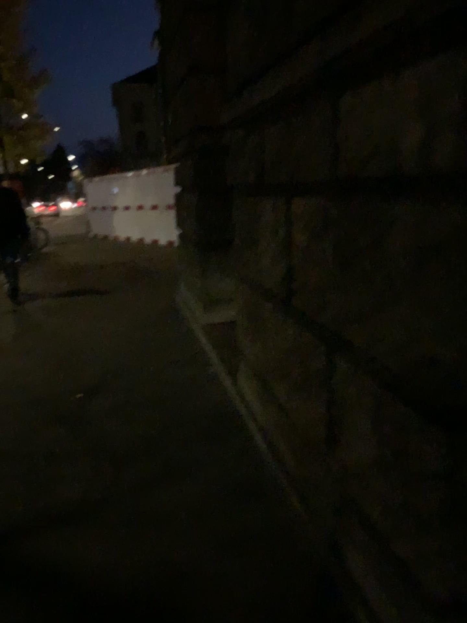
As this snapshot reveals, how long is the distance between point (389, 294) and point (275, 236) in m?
1.08

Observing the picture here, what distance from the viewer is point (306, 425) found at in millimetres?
2189

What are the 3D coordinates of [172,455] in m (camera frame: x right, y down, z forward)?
(-0.31, 0.79, 2.74)

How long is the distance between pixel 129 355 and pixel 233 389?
1355 mm

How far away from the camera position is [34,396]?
3695 millimetres

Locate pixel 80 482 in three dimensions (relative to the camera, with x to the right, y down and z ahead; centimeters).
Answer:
(-74, 86, 254)

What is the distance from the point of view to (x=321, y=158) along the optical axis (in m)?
1.82

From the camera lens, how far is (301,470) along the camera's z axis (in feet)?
7.43

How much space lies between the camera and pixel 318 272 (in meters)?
1.90

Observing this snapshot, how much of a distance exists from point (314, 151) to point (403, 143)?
66cm

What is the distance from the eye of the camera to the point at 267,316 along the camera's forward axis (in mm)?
2631

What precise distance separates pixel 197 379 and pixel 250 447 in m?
1.13

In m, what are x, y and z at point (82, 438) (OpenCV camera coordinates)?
(-0.86, 0.77, 3.00)

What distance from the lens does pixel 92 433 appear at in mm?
3055

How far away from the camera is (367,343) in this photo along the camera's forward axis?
1561 mm

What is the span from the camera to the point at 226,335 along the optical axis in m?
4.34
